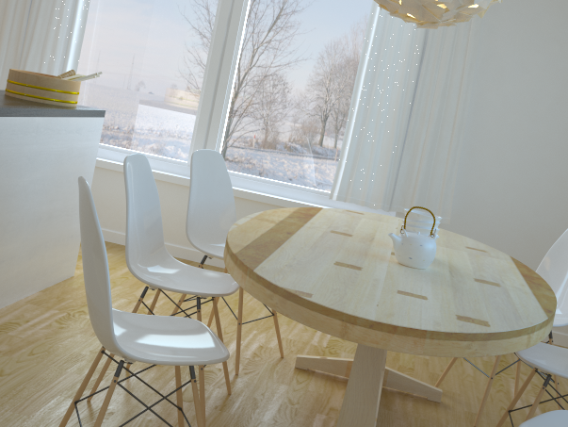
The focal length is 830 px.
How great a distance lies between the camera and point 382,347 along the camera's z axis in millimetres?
2146

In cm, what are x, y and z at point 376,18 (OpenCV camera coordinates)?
(60, -126, 531)

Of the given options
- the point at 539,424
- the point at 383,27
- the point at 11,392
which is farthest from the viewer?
the point at 383,27

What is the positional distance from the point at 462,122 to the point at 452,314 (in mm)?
3113

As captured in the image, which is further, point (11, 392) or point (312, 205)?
point (312, 205)

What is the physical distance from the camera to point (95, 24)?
5.79 metres

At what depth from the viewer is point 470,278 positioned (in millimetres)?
2971

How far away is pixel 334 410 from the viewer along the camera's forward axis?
11.7 ft

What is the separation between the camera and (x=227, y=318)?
180 inches

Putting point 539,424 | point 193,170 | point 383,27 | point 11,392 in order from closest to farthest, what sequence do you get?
point 539,424 → point 11,392 → point 193,170 → point 383,27

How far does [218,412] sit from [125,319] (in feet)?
2.70

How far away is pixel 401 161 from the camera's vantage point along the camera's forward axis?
5.36 metres

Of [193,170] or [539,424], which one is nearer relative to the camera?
[539,424]

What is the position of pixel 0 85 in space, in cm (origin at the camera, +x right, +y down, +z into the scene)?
(-197, -89, 576)

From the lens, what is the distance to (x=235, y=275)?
8.37 ft

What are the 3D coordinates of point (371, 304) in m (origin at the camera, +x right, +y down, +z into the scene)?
(0.24, 0.24, 2.30)

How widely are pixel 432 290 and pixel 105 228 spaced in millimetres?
3621

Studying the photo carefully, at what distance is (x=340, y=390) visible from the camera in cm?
380

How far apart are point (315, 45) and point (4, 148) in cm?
253

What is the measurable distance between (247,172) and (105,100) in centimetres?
114

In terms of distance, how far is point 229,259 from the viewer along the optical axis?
105 inches

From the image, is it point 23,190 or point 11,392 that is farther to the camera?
point 23,190

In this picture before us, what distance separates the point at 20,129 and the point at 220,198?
100 cm
